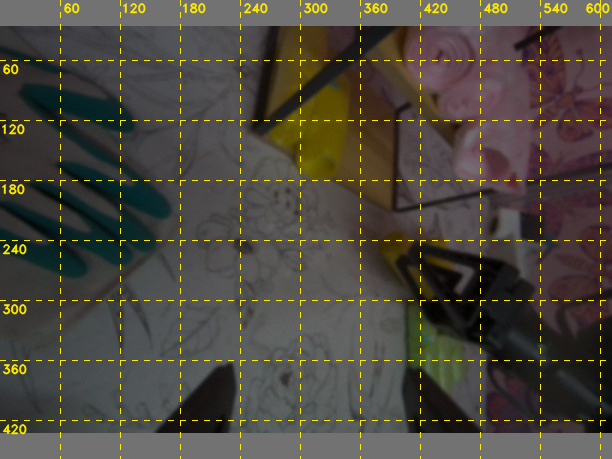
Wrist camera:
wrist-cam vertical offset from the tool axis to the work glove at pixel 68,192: up 36mm
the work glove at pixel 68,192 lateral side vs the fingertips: left
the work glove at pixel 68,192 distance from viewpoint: 171mm
